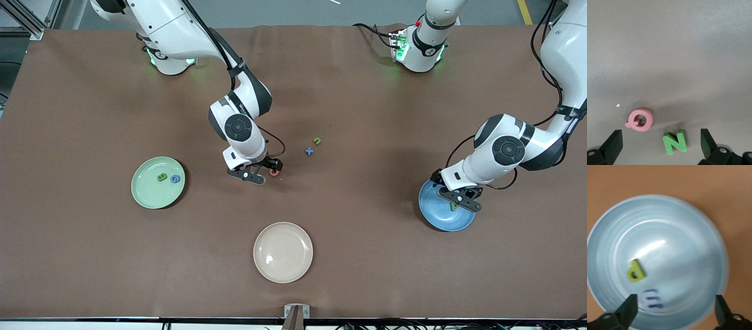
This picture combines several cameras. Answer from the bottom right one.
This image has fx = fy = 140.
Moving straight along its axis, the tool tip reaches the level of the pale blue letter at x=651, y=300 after 5.3 cm.
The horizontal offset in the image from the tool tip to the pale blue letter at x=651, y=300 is 4.2 cm to the left.
